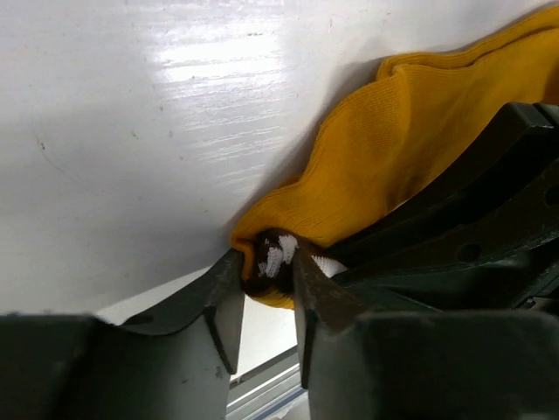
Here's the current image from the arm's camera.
What's the distance from my viewpoint to pixel (x=186, y=341)? Reply in plain English. -> 6.0 centimeters from the camera.
How far into the scene is pixel (x=470, y=117), counting from the camera? Reply in plain English. -> I'd say 17.6 centimeters.
Need depth of pixel (x=175, y=166) from the camera. Reply in plain English. -> That's 11.0 centimeters.
What's the distance to pixel (x=451, y=258) from the camera position? Reply in plain English. -> Maybe 13.3 centimeters.
Give me the depth of pixel (x=179, y=240). Reply in plain English. -> It's roughly 13.0 centimeters from the lens.
Can you measure pixel (x=451, y=258) to pixel (x=179, y=240)? Reply in plain English. -> About 10.5 centimeters apart.
Work out how far pixel (x=451, y=109) is from the camera's viewpoint. Reply in plain English. -> 16.3 centimeters or so.
